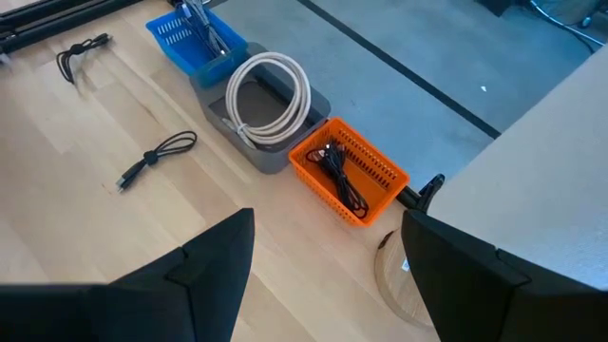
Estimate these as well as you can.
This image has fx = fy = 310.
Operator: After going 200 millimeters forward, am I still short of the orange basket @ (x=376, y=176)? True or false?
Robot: true
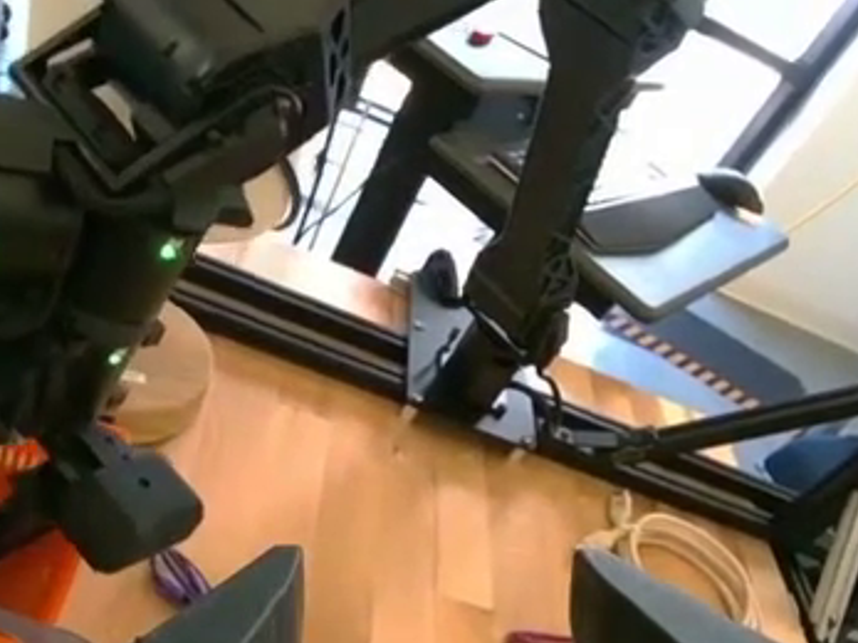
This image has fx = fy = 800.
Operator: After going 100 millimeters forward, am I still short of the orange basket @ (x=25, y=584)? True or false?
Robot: true
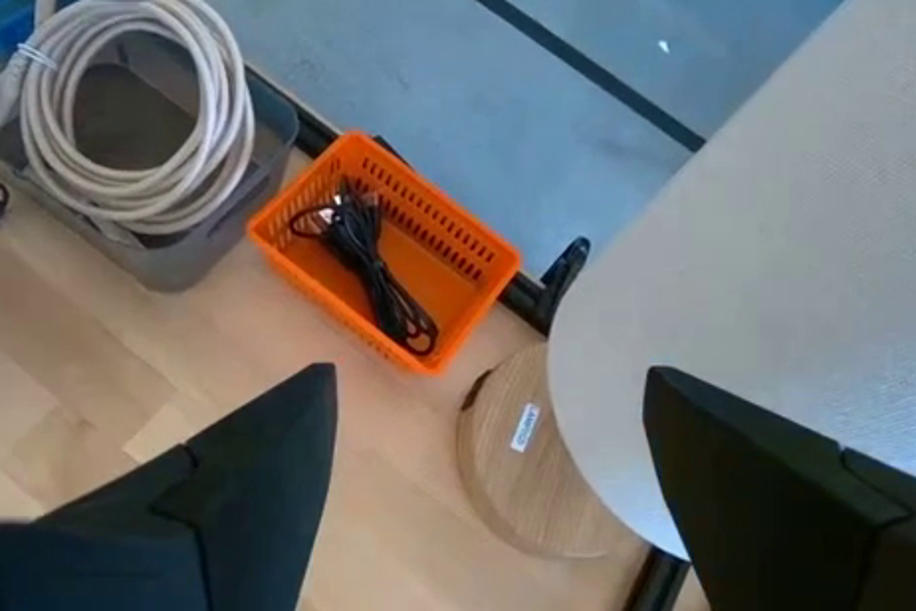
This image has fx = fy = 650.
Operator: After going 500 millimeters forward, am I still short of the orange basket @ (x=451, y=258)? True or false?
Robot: false
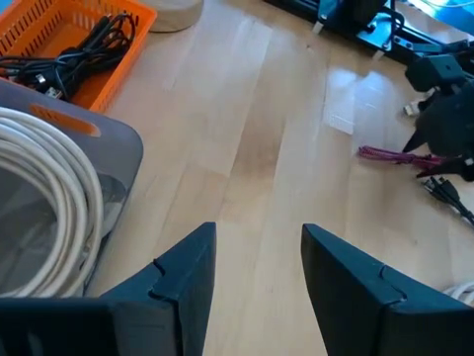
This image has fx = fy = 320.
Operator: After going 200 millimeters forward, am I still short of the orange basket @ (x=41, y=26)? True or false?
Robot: true
